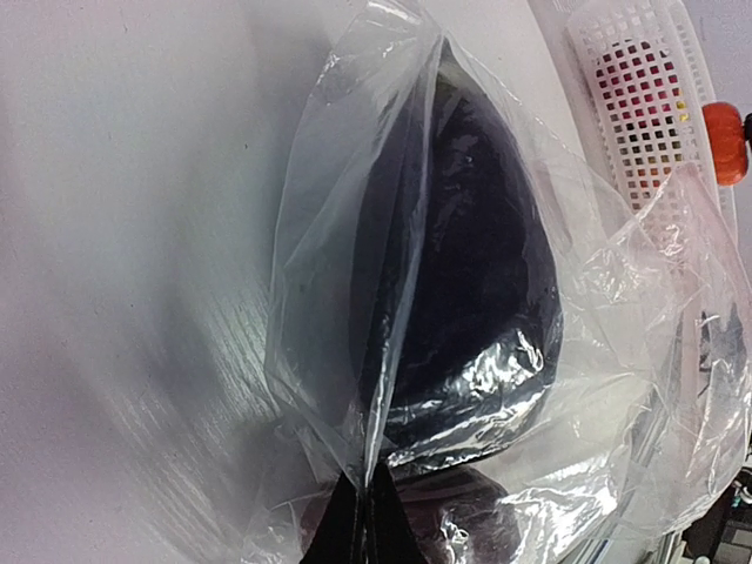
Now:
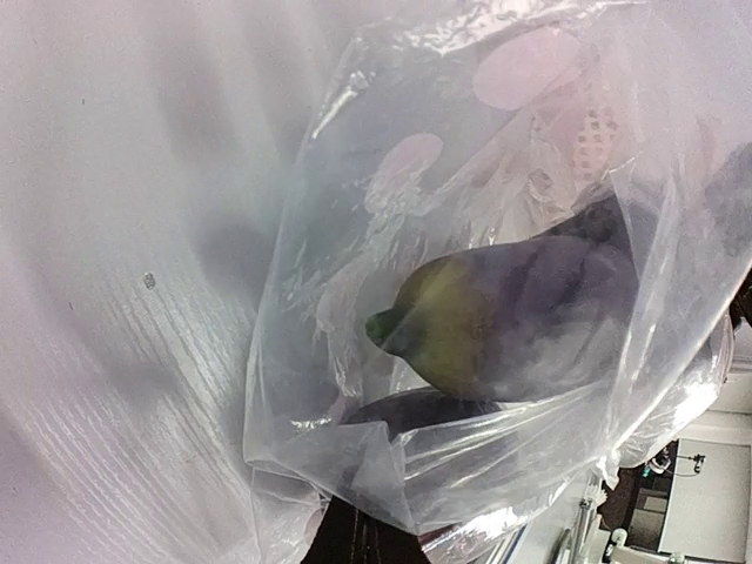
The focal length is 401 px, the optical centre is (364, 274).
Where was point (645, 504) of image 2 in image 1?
[733, 538]
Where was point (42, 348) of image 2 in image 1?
[218, 337]
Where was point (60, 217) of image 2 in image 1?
[236, 235]
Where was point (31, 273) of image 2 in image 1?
[212, 277]
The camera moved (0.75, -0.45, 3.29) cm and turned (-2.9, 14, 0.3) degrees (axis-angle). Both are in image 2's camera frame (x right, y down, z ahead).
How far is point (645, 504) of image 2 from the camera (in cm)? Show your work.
Same point in image 1: (733, 538)
Lens distortion: too large to triangulate
Depth ≈ 276.7 cm
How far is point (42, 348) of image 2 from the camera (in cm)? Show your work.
Same point in image 1: (218, 337)
Lens distortion: too large to triangulate
Depth ≈ 8.5 cm
